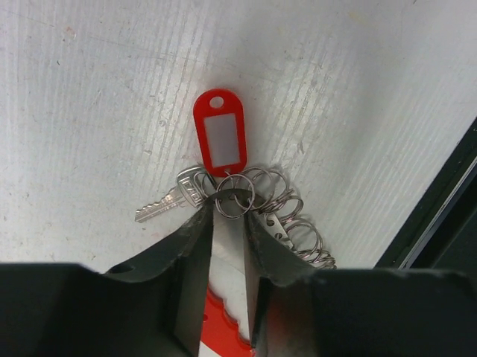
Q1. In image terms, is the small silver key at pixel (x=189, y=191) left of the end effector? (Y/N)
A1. Y.

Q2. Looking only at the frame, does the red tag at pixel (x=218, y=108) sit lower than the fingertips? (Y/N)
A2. N.

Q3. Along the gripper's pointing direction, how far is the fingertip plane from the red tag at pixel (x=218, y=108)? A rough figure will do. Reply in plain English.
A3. 0.03 m forward.

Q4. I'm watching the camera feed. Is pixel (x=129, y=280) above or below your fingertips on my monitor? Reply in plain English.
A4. In the shot, pixel (x=129, y=280) is below the fingertips.

